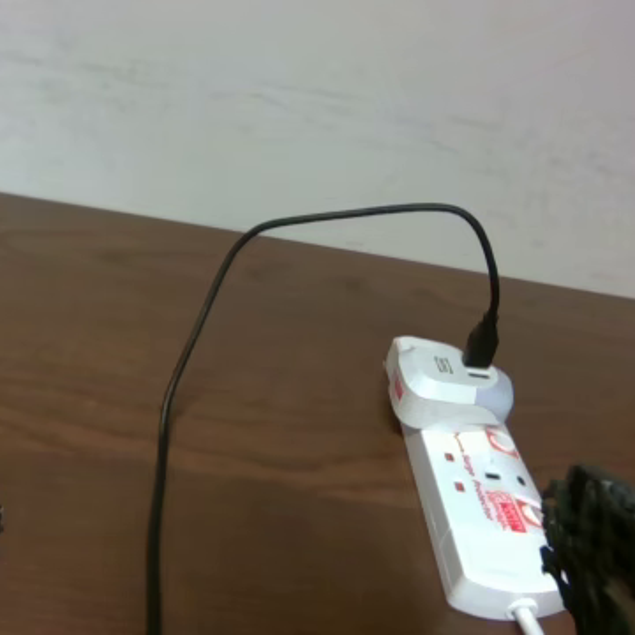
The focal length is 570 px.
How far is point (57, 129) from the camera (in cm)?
58.1
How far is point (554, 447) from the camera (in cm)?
37.3
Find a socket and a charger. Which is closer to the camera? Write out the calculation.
Socket: pixel (473, 500), depth ≈ 29.8 cm
Charger: pixel (177, 378), depth ≈ 37.3 cm
Comparison: 29.8 < 37.3
Closer to the camera: socket
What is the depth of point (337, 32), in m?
0.526
